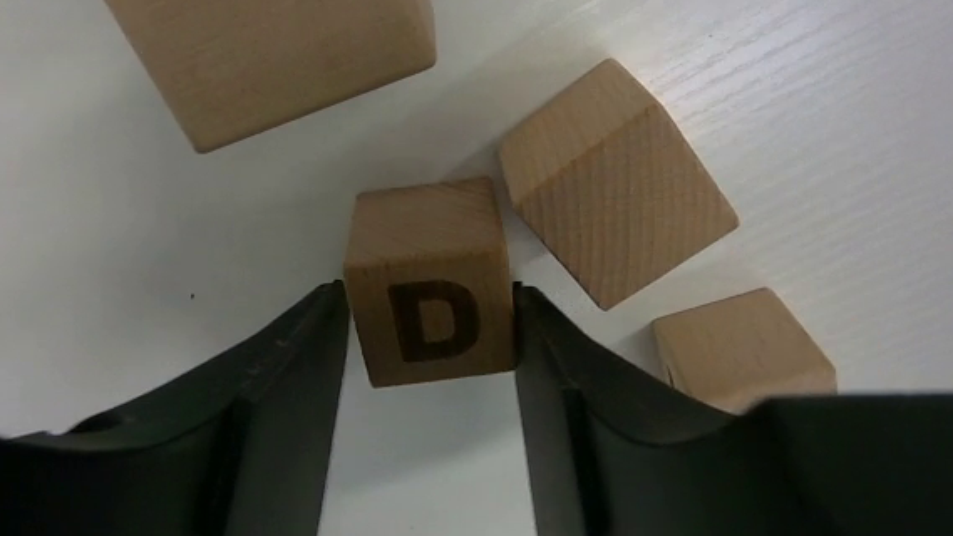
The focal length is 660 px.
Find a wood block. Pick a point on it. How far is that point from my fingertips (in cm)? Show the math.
Where the fingertips would meet: pixel (425, 297), depth ≈ 14.9 cm
Wood block: pixel (607, 180), depth ≈ 11.0 cm
Ahead = object depth - fingertip depth = 11.0 - 14.9 = -3.9 cm
Right of the fingertips ≈ 3.2 cm
Down from the fingertips ≈ -2.4 cm
Distance = sqrt(ahead^2 + right^2 + down^2) = sqrt((-3.9)^2 + 3.2^2 + (-2.4)^2) = 5.6 cm
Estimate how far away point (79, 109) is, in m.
0.13
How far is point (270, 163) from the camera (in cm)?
13.6
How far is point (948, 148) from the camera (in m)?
0.14
